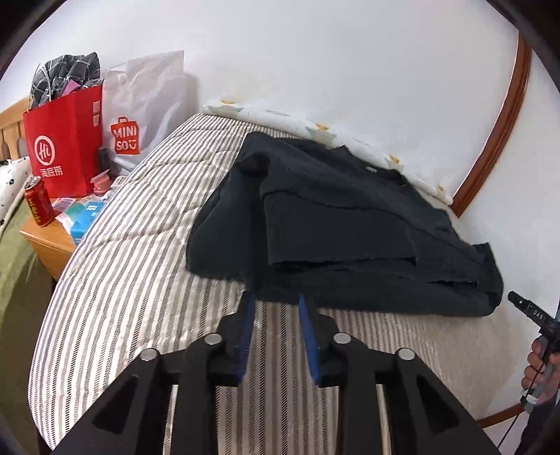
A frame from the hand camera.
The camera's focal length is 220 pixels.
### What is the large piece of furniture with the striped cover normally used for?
Sleeping or resting

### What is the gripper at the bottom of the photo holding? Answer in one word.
Nothing

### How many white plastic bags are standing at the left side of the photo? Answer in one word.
One

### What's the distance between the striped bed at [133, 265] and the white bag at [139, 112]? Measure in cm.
39.7 centimetres.

